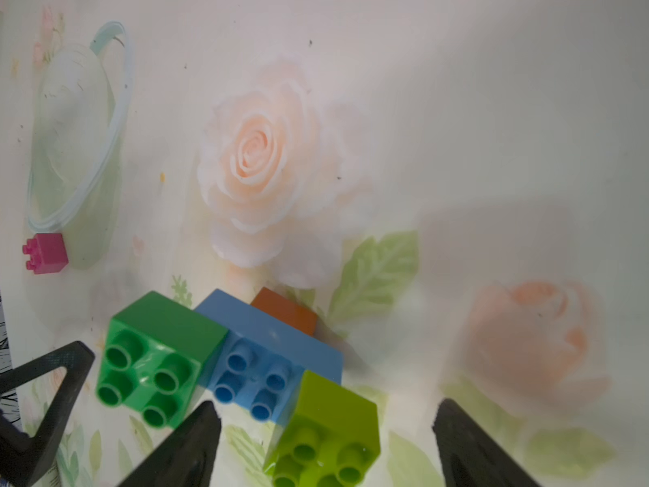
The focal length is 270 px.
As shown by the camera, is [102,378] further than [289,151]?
No

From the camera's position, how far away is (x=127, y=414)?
0.247 metres

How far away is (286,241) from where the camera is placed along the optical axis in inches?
5.85

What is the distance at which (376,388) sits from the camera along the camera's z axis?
12.8cm

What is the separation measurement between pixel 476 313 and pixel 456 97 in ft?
0.258

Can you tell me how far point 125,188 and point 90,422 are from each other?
0.249m

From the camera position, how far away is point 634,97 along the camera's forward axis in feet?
0.273

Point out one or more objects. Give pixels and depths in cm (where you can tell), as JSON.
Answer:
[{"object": "light blue bar", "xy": [265, 337], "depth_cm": 10.9}, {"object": "lime brick", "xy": [332, 417], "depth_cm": 8.5}, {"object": "pink brick", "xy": [47, 253], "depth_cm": 27.6}, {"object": "orange brick", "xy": [286, 314]}, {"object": "dark green brick", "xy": [154, 337], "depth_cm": 9.0}]

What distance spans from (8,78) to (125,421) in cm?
39.4

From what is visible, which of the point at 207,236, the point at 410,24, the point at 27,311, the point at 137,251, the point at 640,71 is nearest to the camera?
the point at 640,71

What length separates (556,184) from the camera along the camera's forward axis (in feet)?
0.304

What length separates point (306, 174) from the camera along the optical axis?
14.0 cm

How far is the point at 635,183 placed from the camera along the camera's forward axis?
8.4 centimetres

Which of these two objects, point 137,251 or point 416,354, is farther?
point 137,251

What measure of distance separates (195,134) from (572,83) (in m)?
0.188

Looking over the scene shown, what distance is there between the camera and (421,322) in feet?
0.381

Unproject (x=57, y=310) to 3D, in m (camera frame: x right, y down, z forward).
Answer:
(-0.306, 0.072, 0.311)

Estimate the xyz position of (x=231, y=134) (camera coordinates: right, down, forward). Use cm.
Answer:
(-5.5, -6.0, 16.5)
